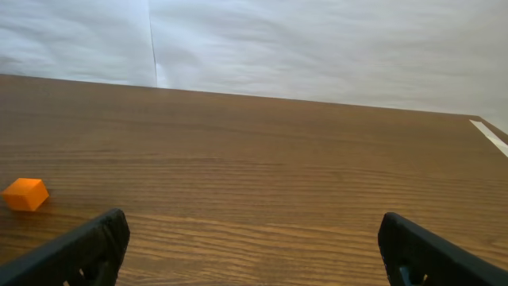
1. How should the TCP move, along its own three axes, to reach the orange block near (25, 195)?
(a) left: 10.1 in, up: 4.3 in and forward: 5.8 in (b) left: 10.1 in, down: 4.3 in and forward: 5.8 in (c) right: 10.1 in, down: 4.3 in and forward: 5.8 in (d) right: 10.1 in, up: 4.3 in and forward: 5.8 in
b
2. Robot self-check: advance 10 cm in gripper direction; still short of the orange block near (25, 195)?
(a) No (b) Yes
b
